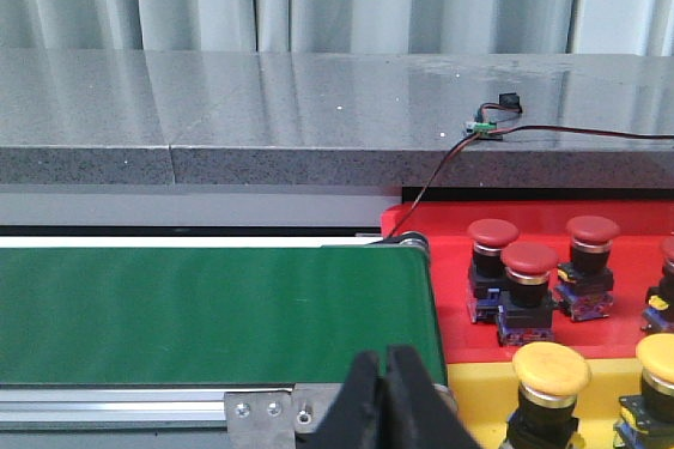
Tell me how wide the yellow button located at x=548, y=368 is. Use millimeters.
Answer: 37
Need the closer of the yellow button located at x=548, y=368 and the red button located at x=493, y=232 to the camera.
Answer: yellow button
